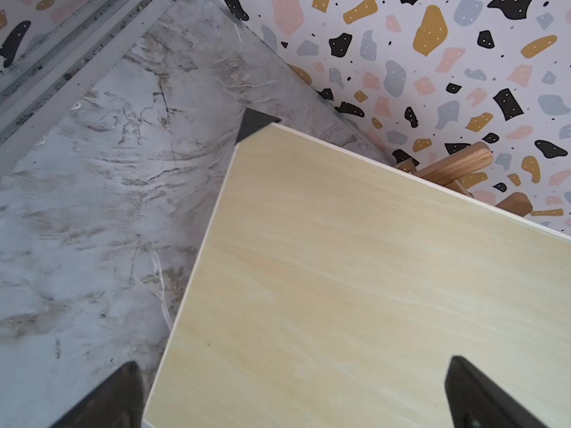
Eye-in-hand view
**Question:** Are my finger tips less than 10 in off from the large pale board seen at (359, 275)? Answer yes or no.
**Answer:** Yes.

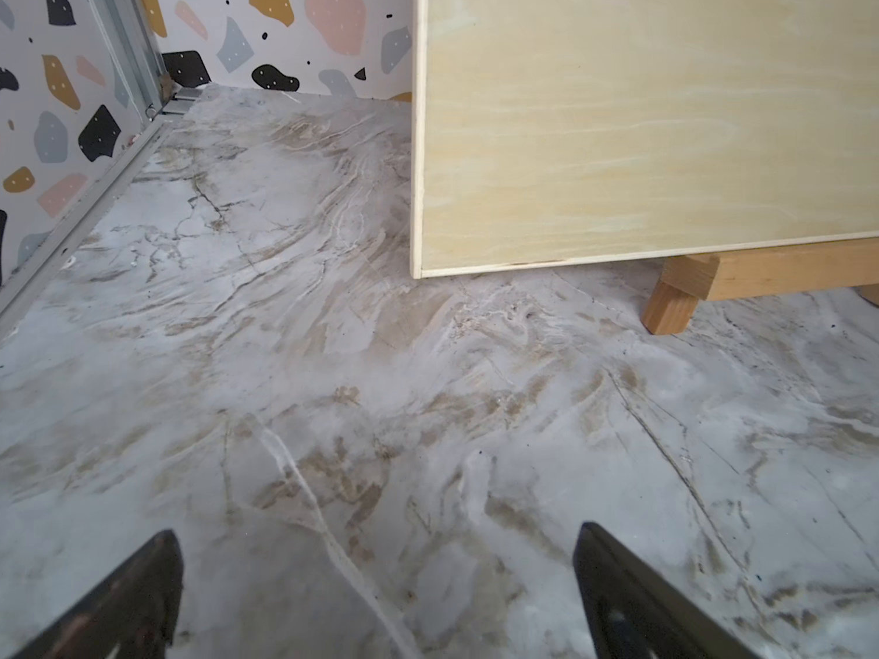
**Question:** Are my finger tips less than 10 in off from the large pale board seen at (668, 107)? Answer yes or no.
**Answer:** Yes.

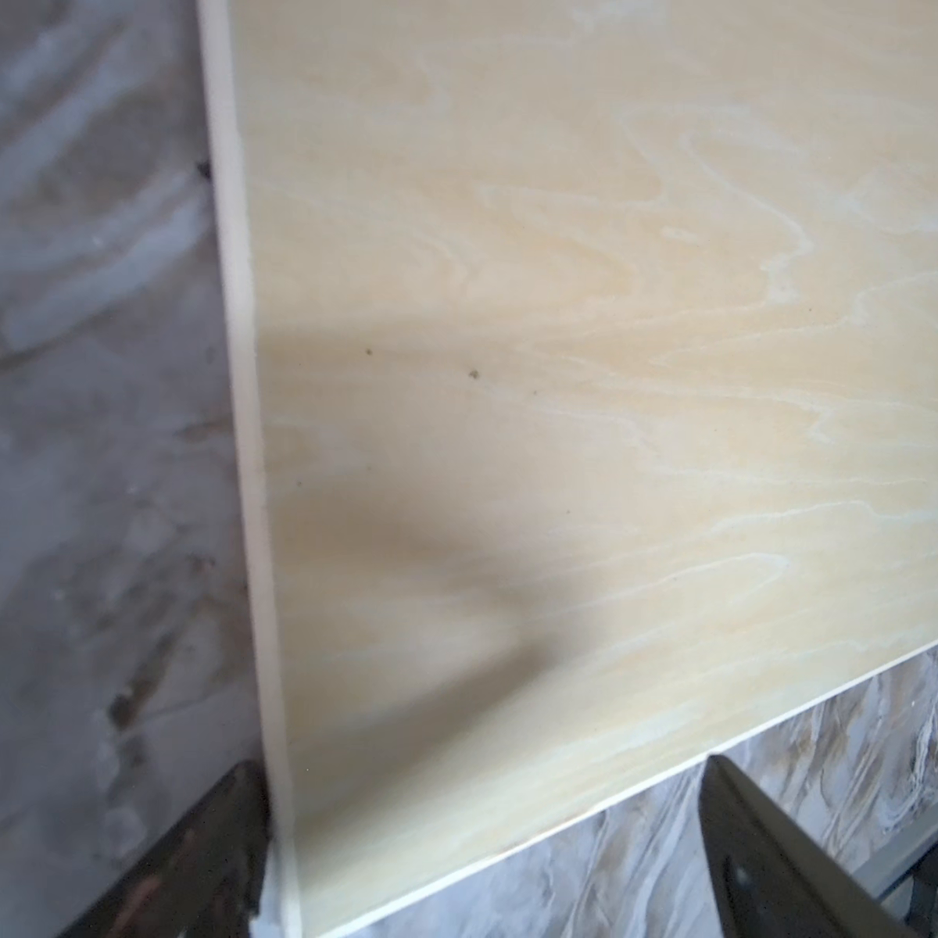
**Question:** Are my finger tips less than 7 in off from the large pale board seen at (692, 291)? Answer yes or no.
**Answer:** Yes.

